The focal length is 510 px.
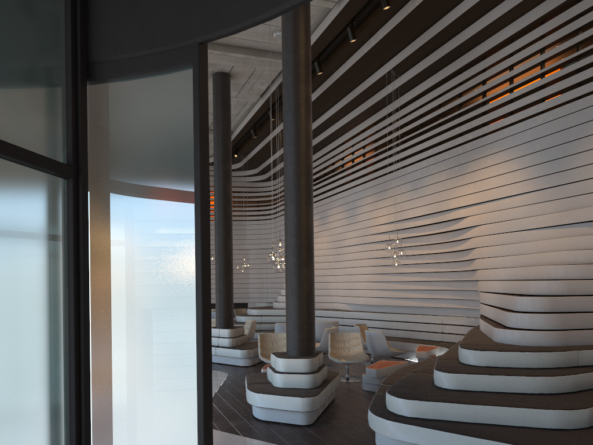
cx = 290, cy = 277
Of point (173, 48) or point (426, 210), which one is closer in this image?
point (173, 48)

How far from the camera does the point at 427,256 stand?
403 inches

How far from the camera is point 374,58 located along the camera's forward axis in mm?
9474

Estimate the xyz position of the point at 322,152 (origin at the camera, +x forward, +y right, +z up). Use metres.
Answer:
(14.48, 0.90, 3.54)

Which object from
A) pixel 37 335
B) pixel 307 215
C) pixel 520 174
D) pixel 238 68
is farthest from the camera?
pixel 238 68

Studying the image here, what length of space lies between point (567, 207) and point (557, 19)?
2557 millimetres

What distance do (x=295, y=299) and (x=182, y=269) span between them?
4635 mm

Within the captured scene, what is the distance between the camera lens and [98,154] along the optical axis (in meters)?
1.89

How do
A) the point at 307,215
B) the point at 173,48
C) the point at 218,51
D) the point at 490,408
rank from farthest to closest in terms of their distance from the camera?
the point at 218,51 > the point at 307,215 > the point at 490,408 > the point at 173,48

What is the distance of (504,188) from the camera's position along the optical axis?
7.76 metres

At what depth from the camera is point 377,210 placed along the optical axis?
37.4 ft

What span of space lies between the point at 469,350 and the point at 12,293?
475cm

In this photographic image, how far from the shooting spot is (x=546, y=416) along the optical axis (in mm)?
4265

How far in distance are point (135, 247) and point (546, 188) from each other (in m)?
6.73

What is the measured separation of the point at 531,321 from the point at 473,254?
3.10m

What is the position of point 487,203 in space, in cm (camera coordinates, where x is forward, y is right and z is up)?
(815, 314, 119)

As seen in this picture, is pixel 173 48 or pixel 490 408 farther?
pixel 490 408

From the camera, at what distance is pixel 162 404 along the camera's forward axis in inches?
71.2

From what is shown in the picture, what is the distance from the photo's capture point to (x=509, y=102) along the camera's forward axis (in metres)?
7.74

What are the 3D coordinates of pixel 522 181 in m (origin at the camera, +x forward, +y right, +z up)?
(7.42, 3.37, 1.40)

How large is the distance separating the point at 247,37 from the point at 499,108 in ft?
15.2

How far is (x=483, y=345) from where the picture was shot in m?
5.60

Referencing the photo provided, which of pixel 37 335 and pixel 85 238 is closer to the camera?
pixel 37 335
